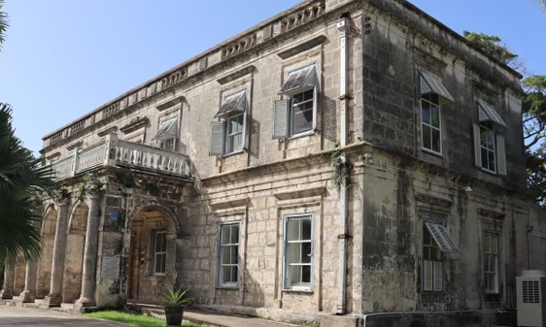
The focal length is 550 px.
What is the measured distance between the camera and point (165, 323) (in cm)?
1206

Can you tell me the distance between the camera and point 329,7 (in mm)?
13247

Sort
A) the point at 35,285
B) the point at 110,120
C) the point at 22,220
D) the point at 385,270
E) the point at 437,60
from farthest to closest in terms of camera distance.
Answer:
the point at 110,120 → the point at 35,285 → the point at 437,60 → the point at 385,270 → the point at 22,220

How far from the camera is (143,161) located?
613 inches

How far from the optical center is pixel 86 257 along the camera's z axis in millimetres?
14344

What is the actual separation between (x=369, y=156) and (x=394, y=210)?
1449 mm

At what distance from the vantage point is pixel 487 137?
16.3 metres

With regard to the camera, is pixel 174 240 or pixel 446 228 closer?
pixel 446 228

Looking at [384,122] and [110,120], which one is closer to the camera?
[384,122]

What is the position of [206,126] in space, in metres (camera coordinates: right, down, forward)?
(-2.00, -1.11, 16.61)

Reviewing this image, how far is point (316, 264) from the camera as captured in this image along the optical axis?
12215mm

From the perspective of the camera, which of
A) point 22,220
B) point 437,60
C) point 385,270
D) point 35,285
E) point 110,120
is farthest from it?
point 110,120

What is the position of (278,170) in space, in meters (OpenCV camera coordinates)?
(0.13, 0.17, 13.62)

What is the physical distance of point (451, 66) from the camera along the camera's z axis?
601 inches

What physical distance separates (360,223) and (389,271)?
1.36 meters

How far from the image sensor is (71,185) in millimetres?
16425

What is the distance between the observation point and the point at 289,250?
1308 centimetres

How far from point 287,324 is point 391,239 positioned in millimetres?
2941

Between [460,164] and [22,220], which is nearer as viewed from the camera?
[22,220]

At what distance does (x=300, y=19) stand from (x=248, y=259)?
6220 mm

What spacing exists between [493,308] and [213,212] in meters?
8.08

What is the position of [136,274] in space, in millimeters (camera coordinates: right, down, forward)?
(-4494, 3646, 18170)

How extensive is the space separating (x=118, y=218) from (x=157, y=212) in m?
2.72
